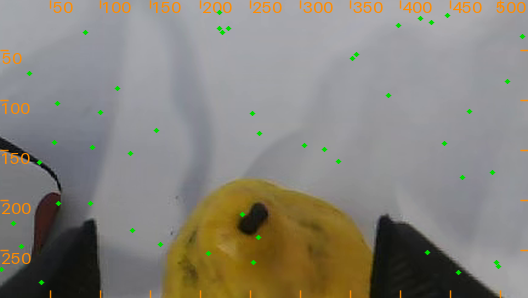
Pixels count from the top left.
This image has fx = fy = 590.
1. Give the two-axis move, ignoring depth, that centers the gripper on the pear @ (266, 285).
Right: 0.9 cm, down: 2.9 cm.
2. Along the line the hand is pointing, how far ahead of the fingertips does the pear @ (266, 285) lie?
2.8 cm.
